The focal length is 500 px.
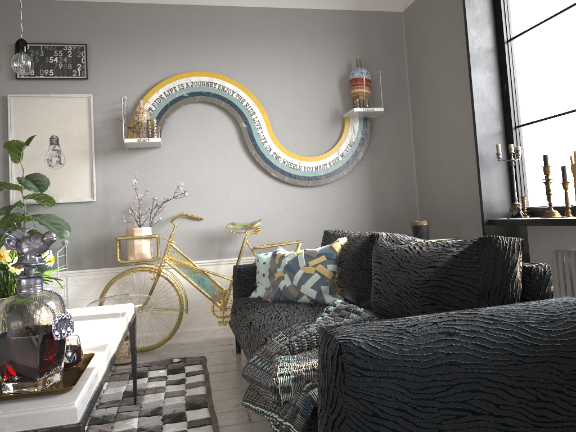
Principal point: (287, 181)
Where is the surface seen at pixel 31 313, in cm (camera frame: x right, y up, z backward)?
(-61, -31, -118)

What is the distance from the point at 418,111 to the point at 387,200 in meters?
0.79

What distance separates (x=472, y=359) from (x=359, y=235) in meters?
1.46

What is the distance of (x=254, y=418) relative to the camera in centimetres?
224

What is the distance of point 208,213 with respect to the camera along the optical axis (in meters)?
3.87

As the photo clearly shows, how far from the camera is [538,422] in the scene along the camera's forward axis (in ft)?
4.28

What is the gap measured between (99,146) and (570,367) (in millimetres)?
3325

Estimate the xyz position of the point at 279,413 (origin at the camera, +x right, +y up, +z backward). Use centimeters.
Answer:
(-3, -67, -144)

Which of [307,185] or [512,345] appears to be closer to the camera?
[512,345]

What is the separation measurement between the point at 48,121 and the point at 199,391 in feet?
7.50

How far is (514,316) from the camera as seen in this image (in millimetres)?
1402

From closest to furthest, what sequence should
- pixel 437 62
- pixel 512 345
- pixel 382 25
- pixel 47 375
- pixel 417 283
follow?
pixel 47 375 → pixel 512 345 → pixel 417 283 → pixel 437 62 → pixel 382 25

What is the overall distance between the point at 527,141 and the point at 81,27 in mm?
3353

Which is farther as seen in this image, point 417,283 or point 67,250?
point 67,250

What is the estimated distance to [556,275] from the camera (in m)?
2.97

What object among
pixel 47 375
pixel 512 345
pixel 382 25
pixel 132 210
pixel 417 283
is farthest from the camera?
pixel 382 25

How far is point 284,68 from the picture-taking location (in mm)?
4097

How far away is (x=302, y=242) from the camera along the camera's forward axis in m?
4.01

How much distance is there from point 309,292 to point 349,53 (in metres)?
2.33

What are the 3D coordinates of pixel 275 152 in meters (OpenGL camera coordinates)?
(-0.10, 0.24, -3.99)

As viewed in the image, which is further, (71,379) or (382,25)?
(382,25)

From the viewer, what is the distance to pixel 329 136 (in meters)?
4.14

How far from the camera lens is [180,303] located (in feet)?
11.7
